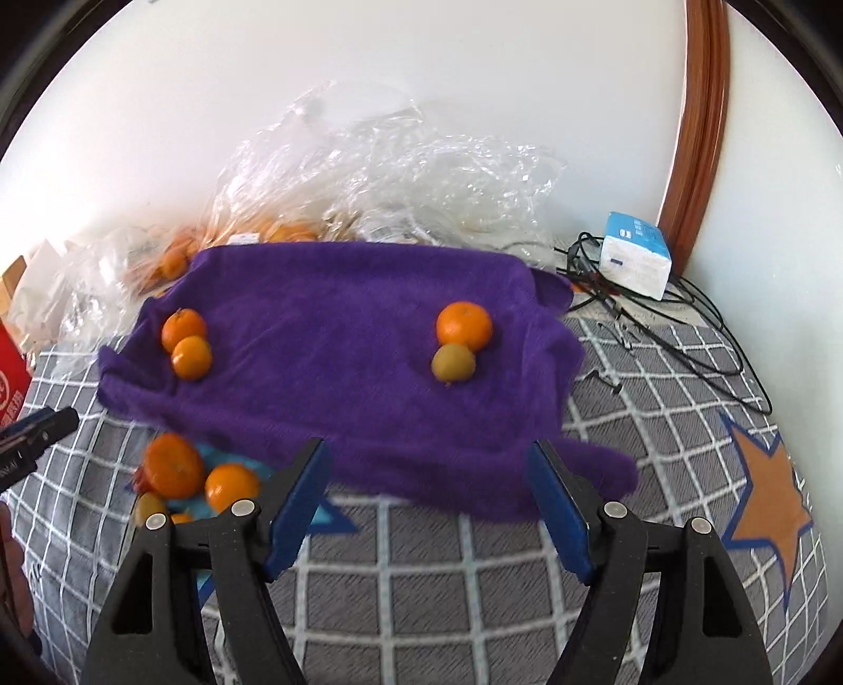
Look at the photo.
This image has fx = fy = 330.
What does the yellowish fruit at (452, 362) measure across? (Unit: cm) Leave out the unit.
2.8
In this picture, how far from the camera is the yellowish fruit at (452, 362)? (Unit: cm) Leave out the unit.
20.5
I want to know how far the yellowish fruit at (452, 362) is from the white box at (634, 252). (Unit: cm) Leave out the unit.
26.7
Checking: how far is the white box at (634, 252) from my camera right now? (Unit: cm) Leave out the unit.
29.9
